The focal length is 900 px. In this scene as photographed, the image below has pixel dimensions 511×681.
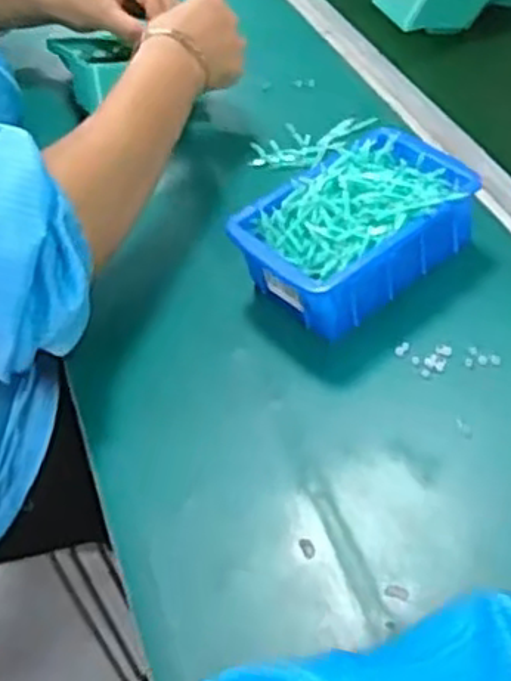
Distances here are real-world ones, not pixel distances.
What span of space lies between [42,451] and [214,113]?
0.32 m

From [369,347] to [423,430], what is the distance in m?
0.07

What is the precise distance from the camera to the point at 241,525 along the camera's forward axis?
1.602 ft

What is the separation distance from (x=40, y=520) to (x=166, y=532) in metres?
0.32

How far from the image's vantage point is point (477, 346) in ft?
1.75

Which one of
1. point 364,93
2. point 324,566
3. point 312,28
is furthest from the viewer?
point 312,28

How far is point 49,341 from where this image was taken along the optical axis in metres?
0.53

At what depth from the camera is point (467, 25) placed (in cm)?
81.3

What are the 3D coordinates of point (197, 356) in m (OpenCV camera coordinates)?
(-0.035, 0.009, 0.574)

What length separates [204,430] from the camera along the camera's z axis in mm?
534

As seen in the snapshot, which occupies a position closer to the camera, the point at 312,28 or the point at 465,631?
the point at 465,631

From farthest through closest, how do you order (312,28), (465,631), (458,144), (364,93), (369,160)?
(312,28), (364,93), (458,144), (369,160), (465,631)

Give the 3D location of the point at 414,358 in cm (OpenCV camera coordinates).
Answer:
(9.5, 1.1, 53.9)

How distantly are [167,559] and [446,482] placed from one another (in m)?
0.15

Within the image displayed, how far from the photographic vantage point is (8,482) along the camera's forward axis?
0.77 metres

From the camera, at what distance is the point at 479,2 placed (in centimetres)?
79.7

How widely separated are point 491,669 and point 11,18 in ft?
2.58

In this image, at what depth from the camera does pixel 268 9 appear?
0.90 m

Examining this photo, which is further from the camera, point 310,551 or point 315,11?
point 315,11

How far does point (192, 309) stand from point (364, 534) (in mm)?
202

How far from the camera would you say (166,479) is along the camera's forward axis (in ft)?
1.69

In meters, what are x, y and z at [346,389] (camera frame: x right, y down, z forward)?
(0.054, 0.028, 0.537)

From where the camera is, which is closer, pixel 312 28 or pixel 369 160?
pixel 369 160
